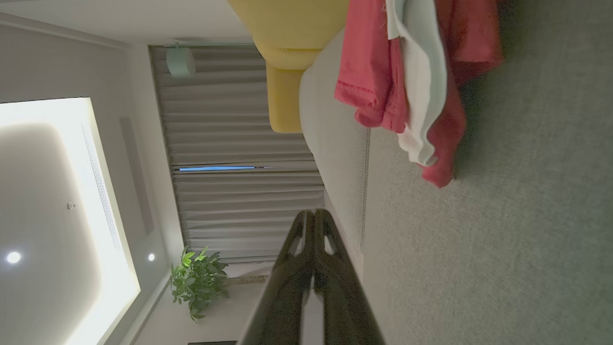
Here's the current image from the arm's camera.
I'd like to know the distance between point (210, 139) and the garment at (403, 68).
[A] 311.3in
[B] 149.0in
[B]
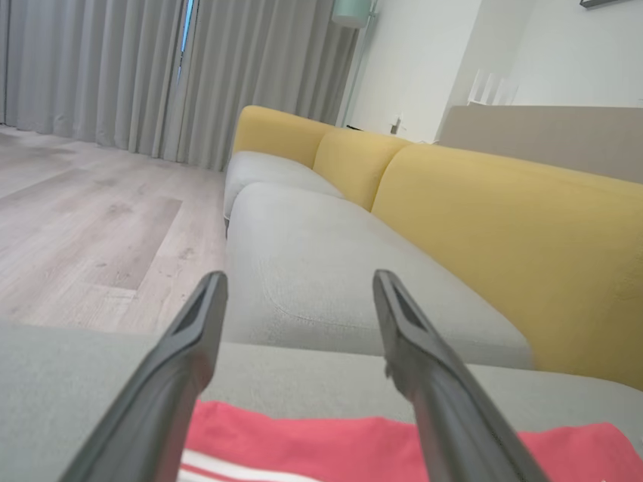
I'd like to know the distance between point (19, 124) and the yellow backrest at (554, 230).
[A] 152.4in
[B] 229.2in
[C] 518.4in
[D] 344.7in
[A]
